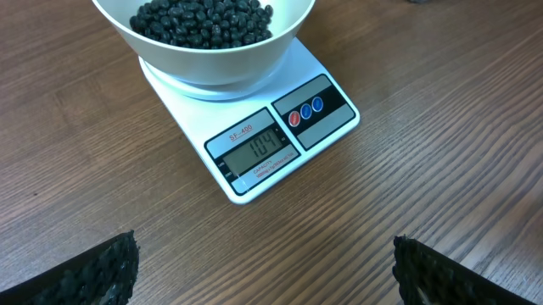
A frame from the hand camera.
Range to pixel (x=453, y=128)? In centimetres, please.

30.1 centimetres.

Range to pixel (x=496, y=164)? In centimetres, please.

29.1 centimetres.

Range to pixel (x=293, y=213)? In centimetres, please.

24.6 centimetres.

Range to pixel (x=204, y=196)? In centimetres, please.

24.1 centimetres.

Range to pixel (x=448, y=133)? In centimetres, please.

29.8 centimetres.

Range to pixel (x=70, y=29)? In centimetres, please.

28.6 centimetres.

